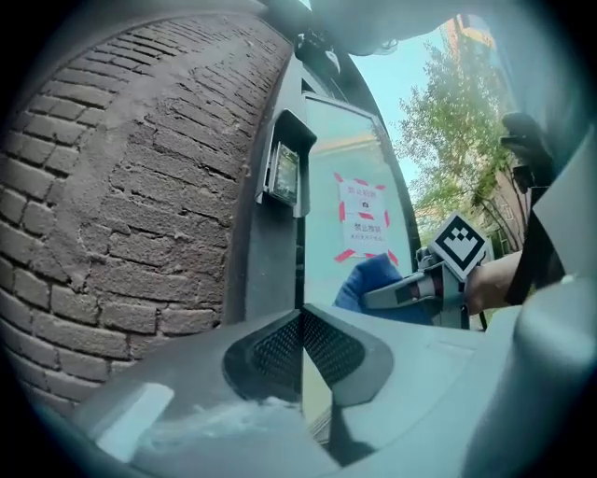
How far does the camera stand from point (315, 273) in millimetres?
554

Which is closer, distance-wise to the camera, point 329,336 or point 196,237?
point 329,336

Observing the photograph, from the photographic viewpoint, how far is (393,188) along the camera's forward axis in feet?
2.642

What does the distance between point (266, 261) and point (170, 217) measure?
23.1cm

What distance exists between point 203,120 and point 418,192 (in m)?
4.588

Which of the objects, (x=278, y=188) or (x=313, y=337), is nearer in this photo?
(x=313, y=337)

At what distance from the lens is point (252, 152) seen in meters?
0.374

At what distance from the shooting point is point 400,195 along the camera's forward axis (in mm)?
796

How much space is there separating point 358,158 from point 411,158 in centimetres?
359.1

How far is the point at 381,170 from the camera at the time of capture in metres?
0.828

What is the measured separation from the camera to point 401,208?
2.524 feet

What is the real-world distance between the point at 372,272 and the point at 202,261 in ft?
1.106

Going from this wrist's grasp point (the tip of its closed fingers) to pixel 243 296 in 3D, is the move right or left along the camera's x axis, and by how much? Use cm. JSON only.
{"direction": "left", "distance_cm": 10.9}

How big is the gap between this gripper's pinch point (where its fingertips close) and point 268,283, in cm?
17.7

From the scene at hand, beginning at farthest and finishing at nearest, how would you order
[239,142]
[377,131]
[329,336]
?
[377,131], [239,142], [329,336]

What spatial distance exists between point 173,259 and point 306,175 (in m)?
0.379

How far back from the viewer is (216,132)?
331 millimetres

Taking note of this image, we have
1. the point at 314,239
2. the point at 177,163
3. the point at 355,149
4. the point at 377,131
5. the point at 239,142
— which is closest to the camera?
the point at 177,163

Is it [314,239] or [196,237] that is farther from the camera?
[314,239]

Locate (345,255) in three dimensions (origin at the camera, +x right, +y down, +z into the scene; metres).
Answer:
(0.200, 0.086, 0.602)

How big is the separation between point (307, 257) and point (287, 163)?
36.2 centimetres

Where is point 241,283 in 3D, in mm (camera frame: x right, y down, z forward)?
(-110, 88, 244)

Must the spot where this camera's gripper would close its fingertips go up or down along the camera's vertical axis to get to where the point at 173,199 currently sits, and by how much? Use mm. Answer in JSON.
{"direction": "up", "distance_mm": 134}

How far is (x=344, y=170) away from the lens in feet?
2.428

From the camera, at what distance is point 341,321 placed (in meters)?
0.074

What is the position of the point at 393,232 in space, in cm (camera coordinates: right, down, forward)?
(51.8, -1.7, 70.2)

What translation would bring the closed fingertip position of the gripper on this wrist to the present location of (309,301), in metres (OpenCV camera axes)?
(0.027, 0.200, 0.408)
